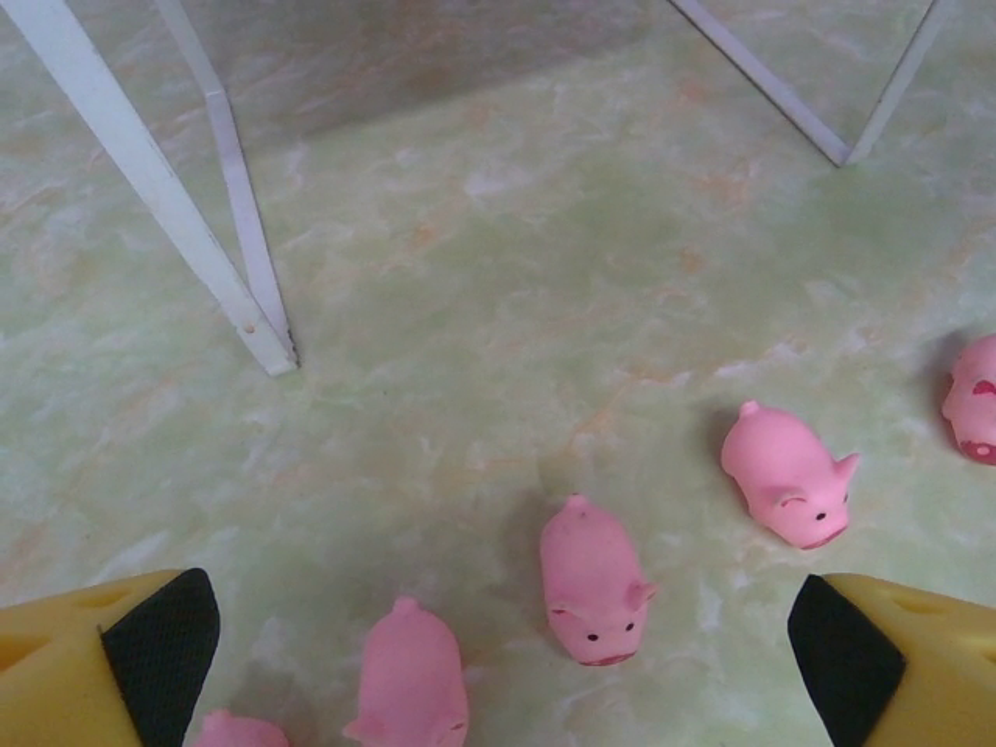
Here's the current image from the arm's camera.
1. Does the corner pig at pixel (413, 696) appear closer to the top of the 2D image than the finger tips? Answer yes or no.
No.
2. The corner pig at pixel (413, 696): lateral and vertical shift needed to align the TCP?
25 mm left, then 86 mm down.
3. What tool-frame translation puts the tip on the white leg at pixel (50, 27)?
98 mm left, then 74 mm up, then 78 mm forward.
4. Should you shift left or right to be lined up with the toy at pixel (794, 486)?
Right.
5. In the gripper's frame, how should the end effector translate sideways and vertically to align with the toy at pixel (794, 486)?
90 mm right, then 52 mm down.
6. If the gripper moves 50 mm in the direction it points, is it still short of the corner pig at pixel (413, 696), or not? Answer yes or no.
No.
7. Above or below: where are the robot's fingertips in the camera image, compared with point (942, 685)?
Above.
